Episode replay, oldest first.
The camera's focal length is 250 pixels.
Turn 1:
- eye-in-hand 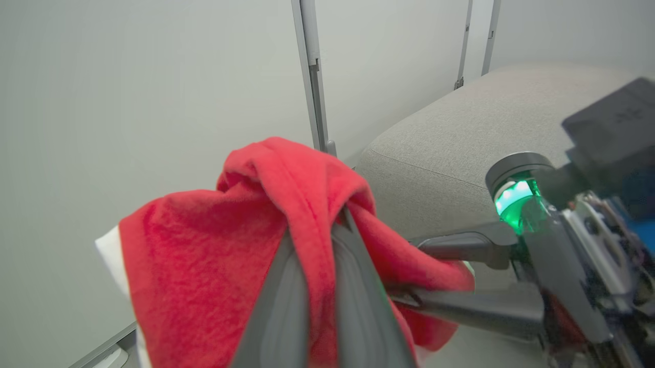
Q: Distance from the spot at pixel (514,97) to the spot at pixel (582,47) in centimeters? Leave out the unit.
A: 73
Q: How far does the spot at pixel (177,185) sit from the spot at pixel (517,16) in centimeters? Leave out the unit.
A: 151
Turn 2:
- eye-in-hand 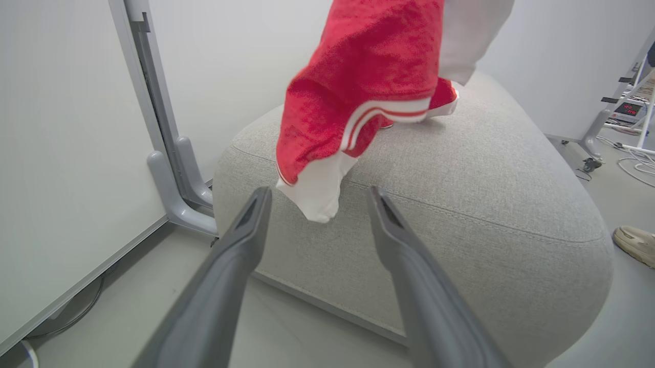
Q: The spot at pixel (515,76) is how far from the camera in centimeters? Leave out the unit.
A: 111
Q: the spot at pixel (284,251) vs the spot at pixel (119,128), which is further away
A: spot at pixel (119,128)
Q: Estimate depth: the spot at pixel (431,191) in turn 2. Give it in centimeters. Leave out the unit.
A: 29
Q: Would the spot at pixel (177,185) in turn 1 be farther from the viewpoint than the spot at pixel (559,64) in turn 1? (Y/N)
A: N.
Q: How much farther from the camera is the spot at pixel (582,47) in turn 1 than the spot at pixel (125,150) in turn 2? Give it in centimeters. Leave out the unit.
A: 47
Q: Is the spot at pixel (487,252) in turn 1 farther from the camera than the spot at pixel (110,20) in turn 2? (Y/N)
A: N.
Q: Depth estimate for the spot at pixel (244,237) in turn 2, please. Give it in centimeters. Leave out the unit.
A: 8
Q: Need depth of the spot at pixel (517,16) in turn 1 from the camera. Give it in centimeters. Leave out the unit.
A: 110
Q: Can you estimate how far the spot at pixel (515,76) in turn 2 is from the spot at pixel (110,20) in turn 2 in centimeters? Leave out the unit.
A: 142
